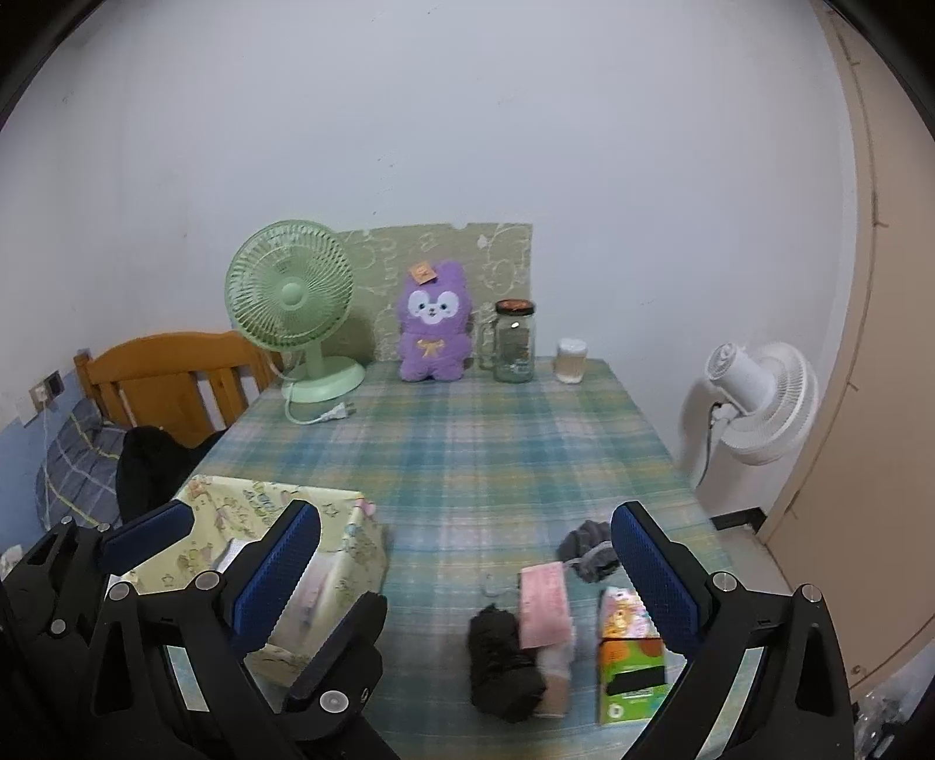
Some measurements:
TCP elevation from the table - 19.8 cm
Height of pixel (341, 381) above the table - 1.5 cm
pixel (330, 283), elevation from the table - 20.6 cm
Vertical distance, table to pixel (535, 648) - 2.0 cm
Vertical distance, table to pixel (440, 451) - 0.0 cm
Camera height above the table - 29.4 cm
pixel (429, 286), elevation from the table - 16.4 cm
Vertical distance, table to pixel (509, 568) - 0.0 cm
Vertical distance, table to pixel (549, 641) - 2.5 cm
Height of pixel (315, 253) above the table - 25.6 cm
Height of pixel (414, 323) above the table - 10.6 cm
